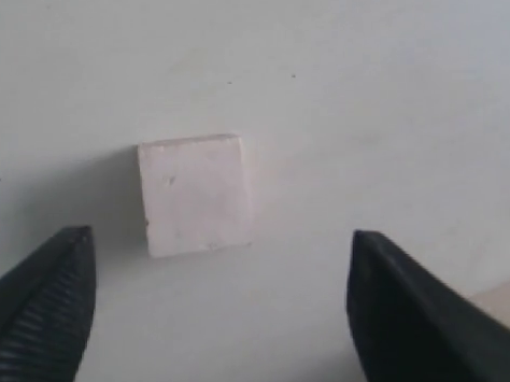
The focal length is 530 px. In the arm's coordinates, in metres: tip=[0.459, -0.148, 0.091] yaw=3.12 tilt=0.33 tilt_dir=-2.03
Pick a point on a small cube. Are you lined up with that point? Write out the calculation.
Small cube: pixel (197, 209)
Going straight down, the gripper lands at: (197, 201)
Error right in the image ≈ 0.000 m
Error up in the image ≈ -0.003 m
Image right, in the arm's axes = (cos(yaw), sin(yaw)) = (cos(3.12), sin(3.12)) = (-1.000, 0.022)
Image up, in the arm's axes = (-sin(yaw), cos(yaw)) = (-0.022, -1.000)
Move = error right × image right + error up × image up = 0.000 × (-1.000, 0.022) + (-0.003) × (-0.022, -1.000) = (0.000, 0.003) m
New position = tip + move = (0.459, -0.148) + (0.000, 0.003) = (0.459, -0.145) m
Distance to move = √(0.000² + 0.003²) = 0.003 m
Lined up (within 0.02 m)? 0.003 < 0.02, so yes
